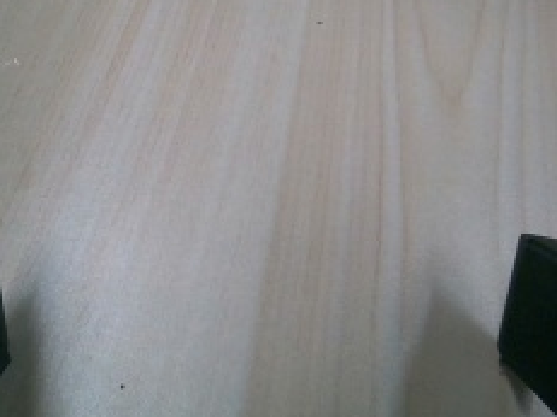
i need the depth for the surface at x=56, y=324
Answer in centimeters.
Approximately 9.3 centimeters

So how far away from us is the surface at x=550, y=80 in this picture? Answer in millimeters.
Approximately 139 millimeters

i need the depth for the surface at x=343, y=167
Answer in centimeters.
Approximately 11.9 centimeters

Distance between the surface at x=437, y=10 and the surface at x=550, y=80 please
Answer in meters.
Approximately 0.033 meters

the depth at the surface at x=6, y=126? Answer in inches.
Approximately 4.4 inches

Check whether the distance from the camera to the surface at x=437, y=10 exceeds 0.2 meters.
No

